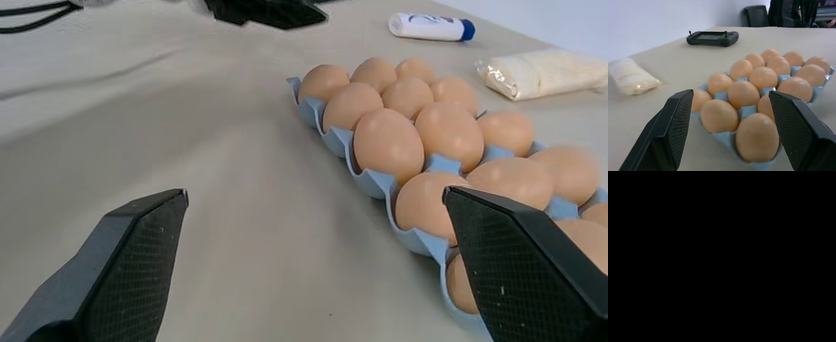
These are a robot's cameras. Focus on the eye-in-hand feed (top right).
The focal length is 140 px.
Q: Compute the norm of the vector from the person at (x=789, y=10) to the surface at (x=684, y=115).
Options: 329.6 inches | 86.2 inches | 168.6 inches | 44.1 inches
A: 44.1 inches
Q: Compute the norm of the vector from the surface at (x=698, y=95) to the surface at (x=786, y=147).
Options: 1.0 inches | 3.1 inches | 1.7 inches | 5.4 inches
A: 5.4 inches
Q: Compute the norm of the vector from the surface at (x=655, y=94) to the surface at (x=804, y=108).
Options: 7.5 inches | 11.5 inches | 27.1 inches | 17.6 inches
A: 11.5 inches
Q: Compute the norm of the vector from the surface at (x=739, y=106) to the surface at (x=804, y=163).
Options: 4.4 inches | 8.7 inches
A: 4.4 inches
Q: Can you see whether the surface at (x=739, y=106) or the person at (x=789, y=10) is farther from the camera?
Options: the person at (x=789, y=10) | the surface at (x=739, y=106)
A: the person at (x=789, y=10)
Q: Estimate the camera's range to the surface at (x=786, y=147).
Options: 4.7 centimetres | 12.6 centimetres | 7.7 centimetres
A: 7.7 centimetres
